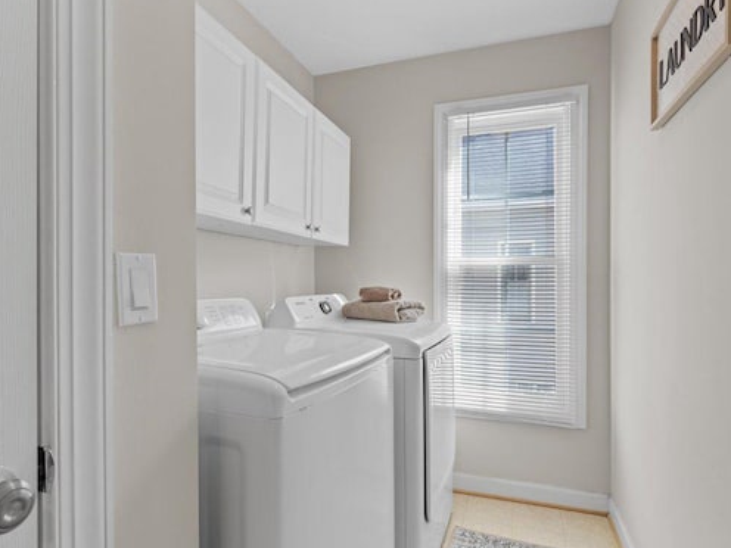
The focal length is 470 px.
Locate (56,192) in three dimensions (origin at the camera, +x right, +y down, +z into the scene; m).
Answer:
(-0.42, -0.11, 0.64)

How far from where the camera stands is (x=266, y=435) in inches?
39.4

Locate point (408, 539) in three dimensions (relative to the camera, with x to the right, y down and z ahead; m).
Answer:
(0.16, 1.01, 1.77)

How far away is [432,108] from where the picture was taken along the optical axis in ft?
9.21

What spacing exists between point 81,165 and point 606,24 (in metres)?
2.71

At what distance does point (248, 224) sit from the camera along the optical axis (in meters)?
1.85

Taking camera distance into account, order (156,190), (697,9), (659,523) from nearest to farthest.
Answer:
(156,190), (697,9), (659,523)

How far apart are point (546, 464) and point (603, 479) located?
0.95 ft

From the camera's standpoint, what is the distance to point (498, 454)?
266cm

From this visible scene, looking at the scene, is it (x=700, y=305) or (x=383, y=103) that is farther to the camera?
(x=383, y=103)

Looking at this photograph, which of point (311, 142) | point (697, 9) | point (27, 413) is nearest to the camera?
point (27, 413)

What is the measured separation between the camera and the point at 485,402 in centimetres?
269

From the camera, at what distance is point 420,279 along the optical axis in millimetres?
2815

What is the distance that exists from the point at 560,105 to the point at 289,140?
4.99 ft

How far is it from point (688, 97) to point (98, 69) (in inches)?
58.3

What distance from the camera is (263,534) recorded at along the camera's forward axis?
1.00 metres

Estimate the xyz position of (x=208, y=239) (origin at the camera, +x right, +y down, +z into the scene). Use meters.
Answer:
(-0.70, -0.15, 2.08)

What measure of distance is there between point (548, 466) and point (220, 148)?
2.32m

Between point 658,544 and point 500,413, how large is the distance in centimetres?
105

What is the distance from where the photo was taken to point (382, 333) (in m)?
1.90

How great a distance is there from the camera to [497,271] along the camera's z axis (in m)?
2.69

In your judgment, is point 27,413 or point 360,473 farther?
point 360,473

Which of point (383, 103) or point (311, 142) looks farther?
point (383, 103)
